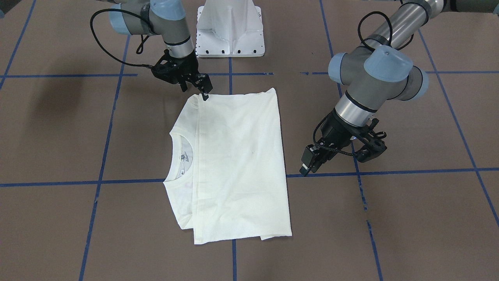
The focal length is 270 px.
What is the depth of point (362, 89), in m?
0.516
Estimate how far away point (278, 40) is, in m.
1.078
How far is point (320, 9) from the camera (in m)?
1.169
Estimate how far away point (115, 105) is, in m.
0.920
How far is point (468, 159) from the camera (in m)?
0.894
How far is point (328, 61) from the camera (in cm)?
105.3
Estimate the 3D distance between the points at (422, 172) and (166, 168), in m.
0.825
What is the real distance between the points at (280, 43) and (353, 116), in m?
0.634
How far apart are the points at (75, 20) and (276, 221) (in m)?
1.090
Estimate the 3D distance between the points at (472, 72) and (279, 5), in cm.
82.1
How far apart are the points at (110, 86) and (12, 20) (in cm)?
53.1
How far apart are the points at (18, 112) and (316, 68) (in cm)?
104.7
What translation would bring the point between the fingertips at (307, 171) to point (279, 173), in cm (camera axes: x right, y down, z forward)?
-5.5, 2.0, 13.9
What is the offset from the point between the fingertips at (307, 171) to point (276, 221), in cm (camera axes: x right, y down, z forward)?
-7.1, 15.1, 8.1
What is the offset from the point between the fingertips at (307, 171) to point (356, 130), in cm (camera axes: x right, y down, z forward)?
7.1, -10.0, -14.0
